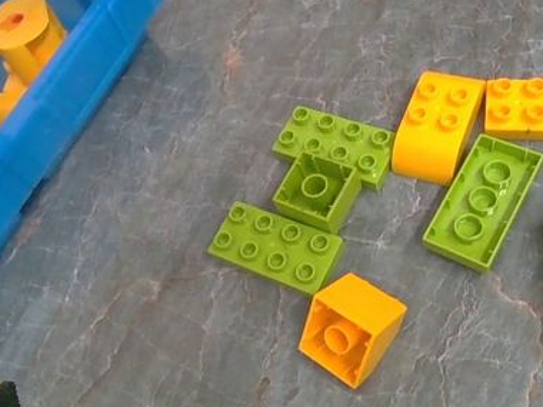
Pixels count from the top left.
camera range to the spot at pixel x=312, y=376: 25 centimeters
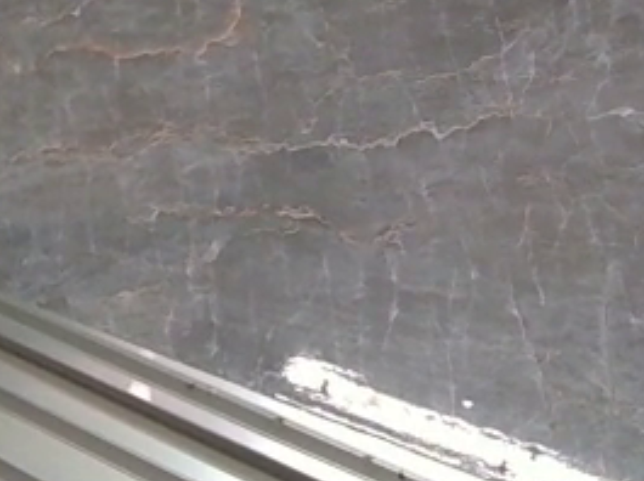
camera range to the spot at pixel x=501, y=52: 30 centimeters
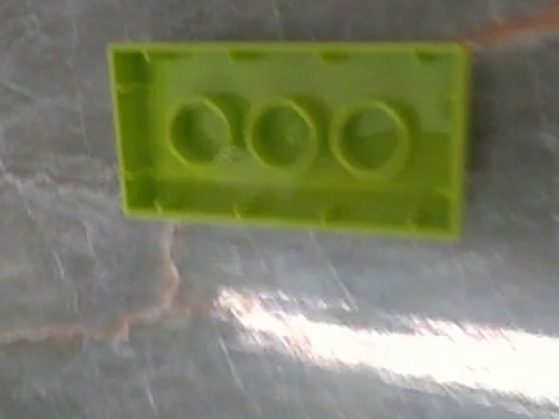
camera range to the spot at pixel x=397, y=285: 14 centimeters
